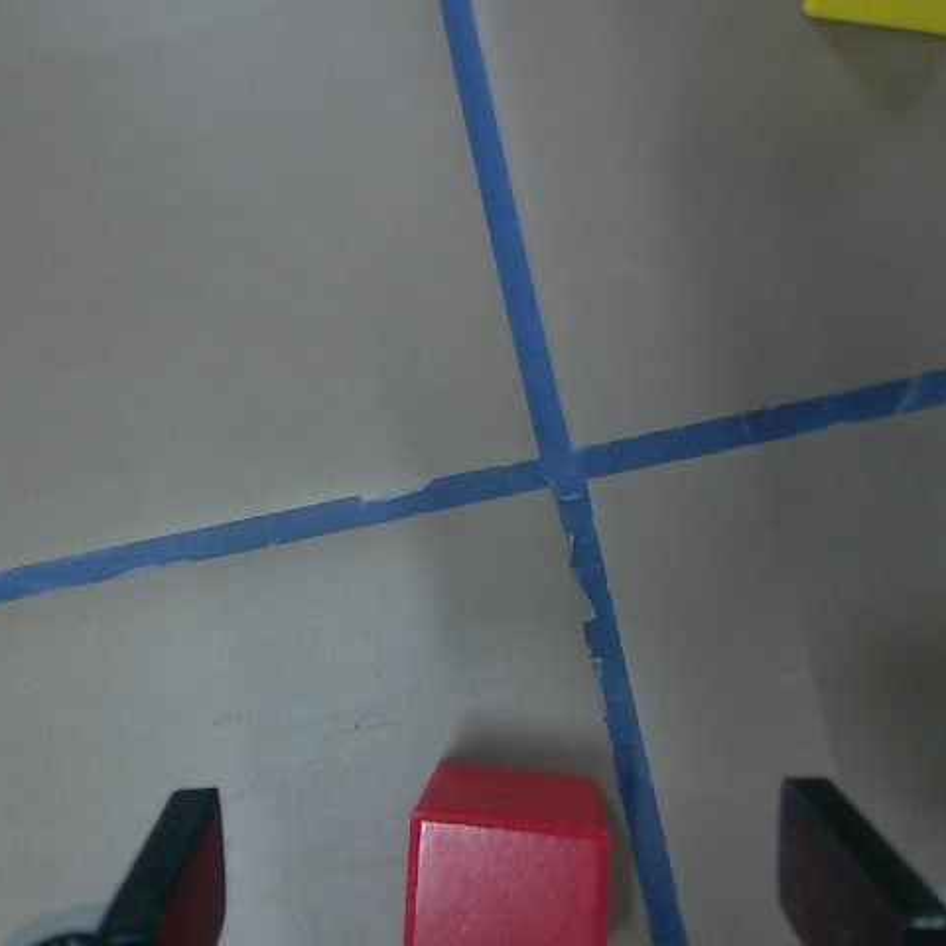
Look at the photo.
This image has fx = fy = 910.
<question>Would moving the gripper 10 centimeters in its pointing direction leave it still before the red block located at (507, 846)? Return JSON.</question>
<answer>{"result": false}</answer>
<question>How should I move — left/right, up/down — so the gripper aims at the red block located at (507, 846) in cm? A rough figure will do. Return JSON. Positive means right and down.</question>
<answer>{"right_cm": 1, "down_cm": 4}</answer>
